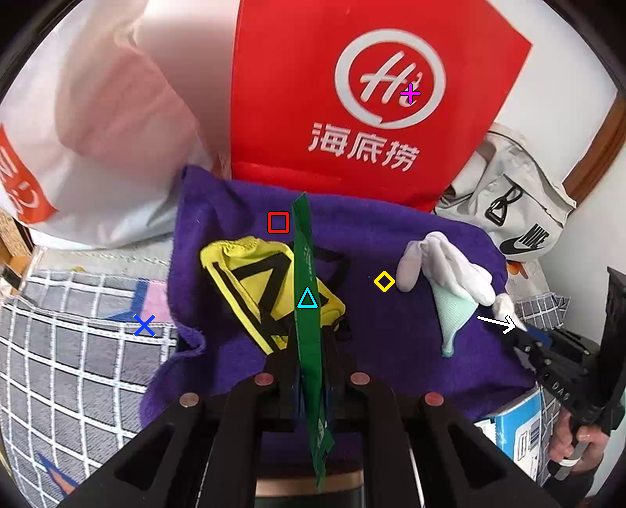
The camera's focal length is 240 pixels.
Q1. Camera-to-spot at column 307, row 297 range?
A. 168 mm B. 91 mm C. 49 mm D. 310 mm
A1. B

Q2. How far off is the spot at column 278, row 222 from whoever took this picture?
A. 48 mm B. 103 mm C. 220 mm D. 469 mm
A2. C

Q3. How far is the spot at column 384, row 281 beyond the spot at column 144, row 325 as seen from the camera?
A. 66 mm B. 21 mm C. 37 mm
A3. A

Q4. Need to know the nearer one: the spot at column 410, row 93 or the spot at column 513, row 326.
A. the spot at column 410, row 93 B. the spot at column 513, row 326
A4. A

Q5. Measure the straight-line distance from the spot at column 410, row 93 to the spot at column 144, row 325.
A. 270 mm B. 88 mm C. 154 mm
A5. A

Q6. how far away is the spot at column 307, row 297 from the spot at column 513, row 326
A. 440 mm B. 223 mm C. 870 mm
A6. B

